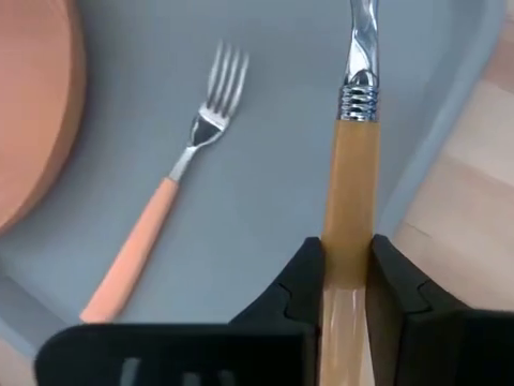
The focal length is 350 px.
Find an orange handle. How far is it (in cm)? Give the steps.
Position in the image: (108, 299)
Opposite edges: (122, 247), (145, 261)
Size in the image = √((145 - 122)² + (261 - 247)²) = 27 px
True size ≈ 1.8 cm
Distance from the camera = focal length · true size / size in the image = 350 · 1.8 / 27 = 23.3 cm
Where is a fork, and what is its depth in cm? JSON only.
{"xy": [229, 65], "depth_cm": 22.5}
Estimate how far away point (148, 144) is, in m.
0.238
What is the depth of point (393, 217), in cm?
17.9
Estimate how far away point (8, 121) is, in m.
0.267
